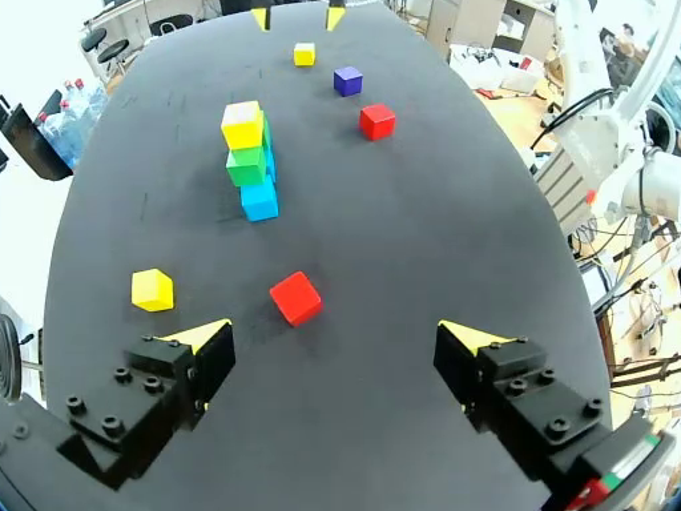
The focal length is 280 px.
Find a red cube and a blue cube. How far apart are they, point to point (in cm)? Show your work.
Red cube: at (295, 296), depth ≈ 20.5 cm
Blue cube: at (260, 204), depth ≈ 24.9 cm
Difference in the image plane ≈ 8.2 cm
Depth difference = 24.9 − 20.5 = 4.4 cm
Straight-line distance = √(difference in the image plane² + depth difference²) = √(8.2² + 4.4²) = 9.3 cm
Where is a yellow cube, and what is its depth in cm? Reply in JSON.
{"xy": [150, 284], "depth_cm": 20.5}
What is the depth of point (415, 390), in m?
0.194
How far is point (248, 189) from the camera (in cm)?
25.1
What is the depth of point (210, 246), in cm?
25.6
